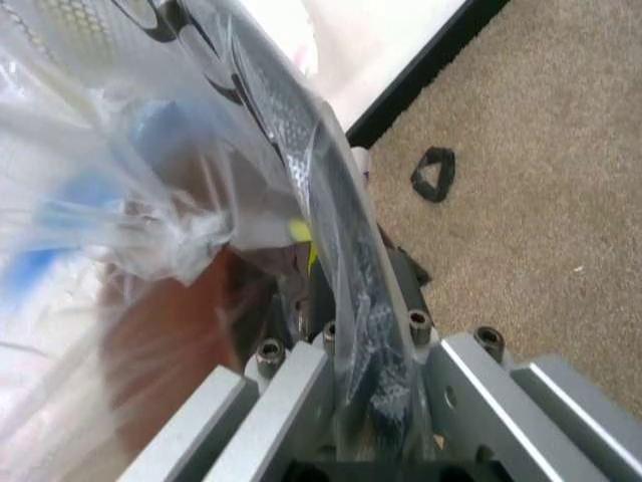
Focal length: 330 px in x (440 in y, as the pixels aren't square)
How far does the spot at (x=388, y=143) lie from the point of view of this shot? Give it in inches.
20.8 inches.

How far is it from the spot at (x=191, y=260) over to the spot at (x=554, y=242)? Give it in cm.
38.2 centimetres.

